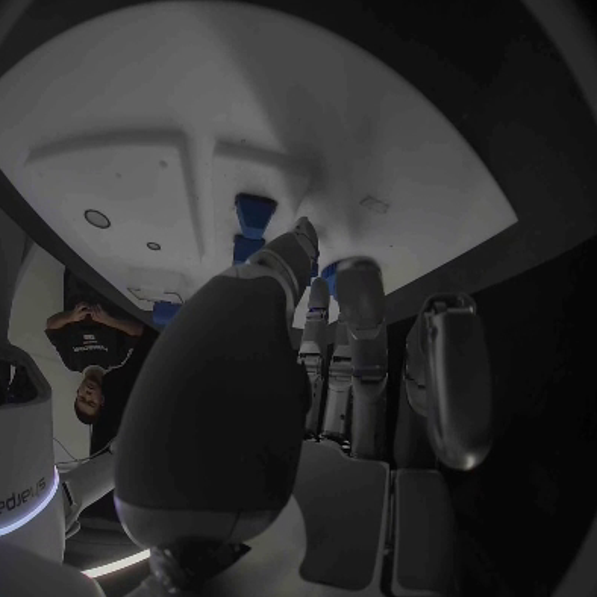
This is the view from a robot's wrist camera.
Prompt: What's the depth of the board at <187, 106> in this frame? Tell me briefly.
Response: Depth: 68 millimetres.

Prompt: The spot at pixel <202, 246> — depth? Tell me briefly.
Response: Close to 163 millimetres.

Prompt: Is the spot at pixel <335, 167> less than 54 millimetres out from the lens?
Response: no

